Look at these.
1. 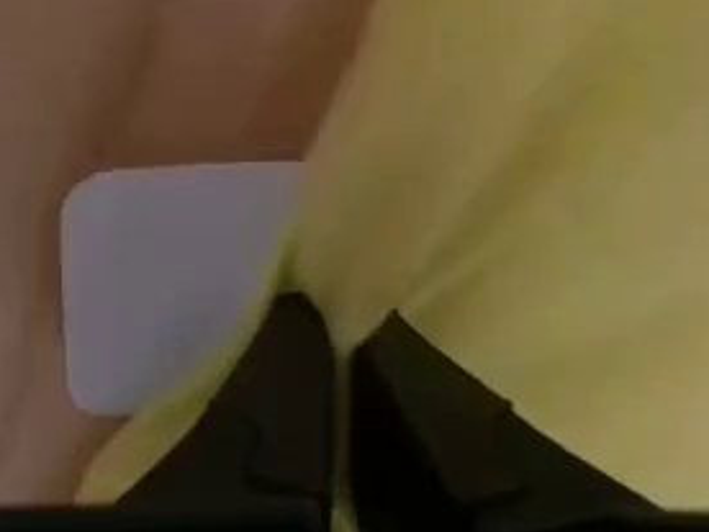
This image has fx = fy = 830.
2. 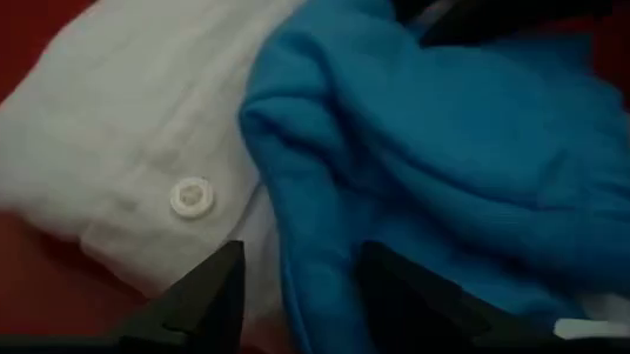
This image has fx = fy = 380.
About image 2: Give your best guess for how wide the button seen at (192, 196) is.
Somewhere near 1.3 cm.
